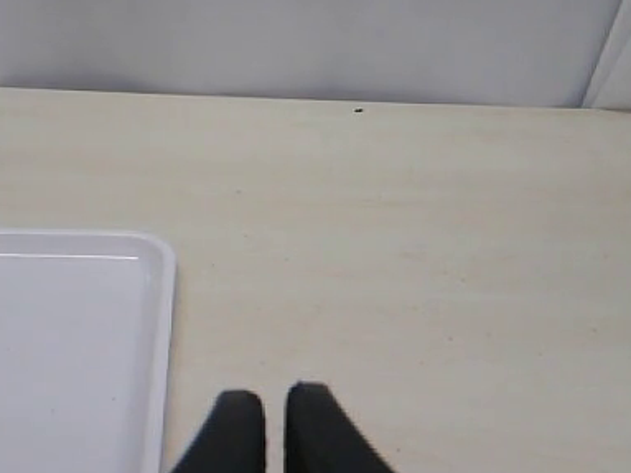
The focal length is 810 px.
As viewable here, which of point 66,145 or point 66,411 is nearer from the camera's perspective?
point 66,411

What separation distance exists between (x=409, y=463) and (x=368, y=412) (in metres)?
0.030

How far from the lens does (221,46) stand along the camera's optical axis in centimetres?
61.1

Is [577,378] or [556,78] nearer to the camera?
[577,378]

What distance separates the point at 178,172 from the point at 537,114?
285 millimetres

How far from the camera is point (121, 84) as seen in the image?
0.627 meters

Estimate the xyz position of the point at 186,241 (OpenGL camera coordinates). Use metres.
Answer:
(-0.072, -0.003, -0.453)

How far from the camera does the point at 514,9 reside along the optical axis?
23.54 inches

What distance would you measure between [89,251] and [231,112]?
0.682ft

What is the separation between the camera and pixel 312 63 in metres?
0.619

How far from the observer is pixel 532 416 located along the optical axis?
36.1 cm

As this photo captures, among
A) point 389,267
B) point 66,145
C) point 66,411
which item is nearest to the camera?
point 66,411

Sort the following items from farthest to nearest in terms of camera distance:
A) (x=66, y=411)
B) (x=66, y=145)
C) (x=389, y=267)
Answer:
(x=66, y=145) > (x=389, y=267) > (x=66, y=411)

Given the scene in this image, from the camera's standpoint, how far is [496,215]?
1.654 feet

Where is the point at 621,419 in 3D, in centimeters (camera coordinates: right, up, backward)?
(13.1, -7.9, -36.5)

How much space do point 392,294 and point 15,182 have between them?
0.246m

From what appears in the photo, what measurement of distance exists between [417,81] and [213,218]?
23.0cm

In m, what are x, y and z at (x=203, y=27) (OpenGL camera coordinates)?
(-0.083, 0.155, -0.602)

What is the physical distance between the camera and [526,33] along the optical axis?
0.608m

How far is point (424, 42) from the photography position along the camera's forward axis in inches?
24.03

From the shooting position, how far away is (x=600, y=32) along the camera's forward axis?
608 mm

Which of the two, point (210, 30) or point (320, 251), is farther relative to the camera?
point (210, 30)

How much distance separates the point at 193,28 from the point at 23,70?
14.0 centimetres
